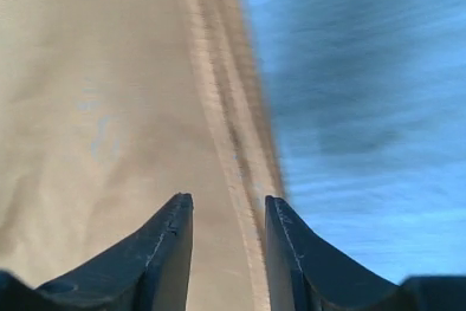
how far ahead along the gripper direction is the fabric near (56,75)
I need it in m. 0.067 m.
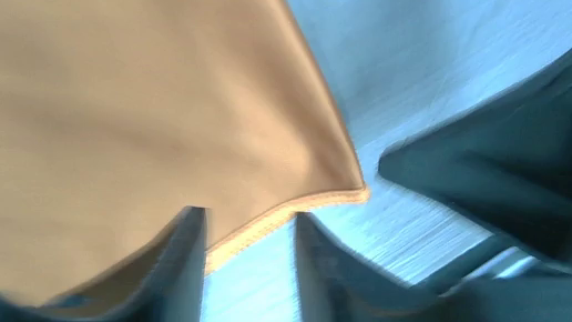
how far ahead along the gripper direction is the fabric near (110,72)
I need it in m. 0.074 m.
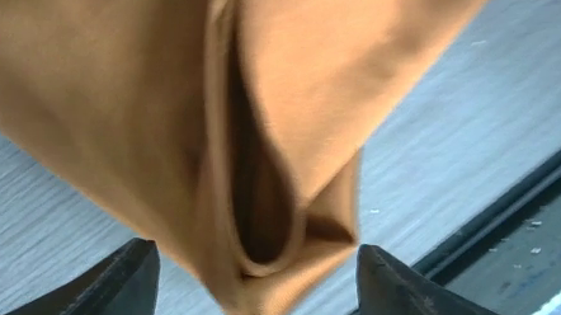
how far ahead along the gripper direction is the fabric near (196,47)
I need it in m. 0.065 m.
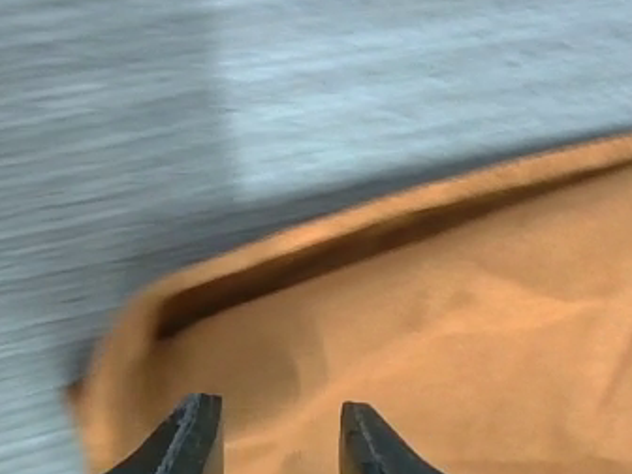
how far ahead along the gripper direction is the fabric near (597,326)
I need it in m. 0.061 m.
